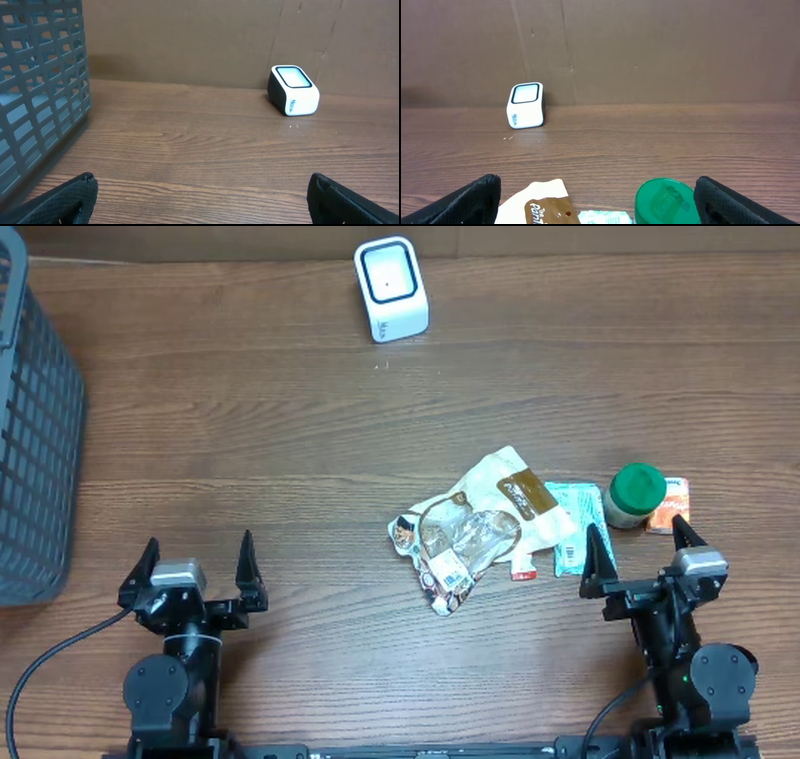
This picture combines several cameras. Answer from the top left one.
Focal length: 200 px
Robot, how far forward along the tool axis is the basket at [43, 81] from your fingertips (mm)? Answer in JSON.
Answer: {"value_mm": 173}
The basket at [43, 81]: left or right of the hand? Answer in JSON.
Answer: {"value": "left"}
